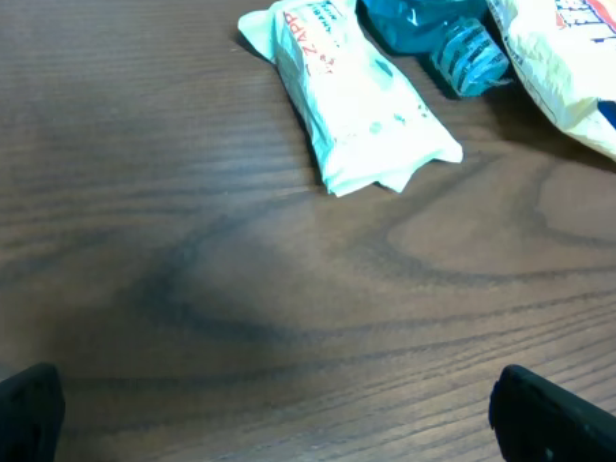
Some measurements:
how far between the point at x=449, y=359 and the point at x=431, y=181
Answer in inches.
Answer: 3.8 in.
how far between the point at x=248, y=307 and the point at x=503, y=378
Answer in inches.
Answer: 4.9 in.
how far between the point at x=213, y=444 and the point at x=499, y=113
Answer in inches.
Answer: 9.8 in.
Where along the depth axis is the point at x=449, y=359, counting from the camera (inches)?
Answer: 8.4 in.
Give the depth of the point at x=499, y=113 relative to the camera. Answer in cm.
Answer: 28.5 cm.
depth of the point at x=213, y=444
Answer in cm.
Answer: 17.4 cm.
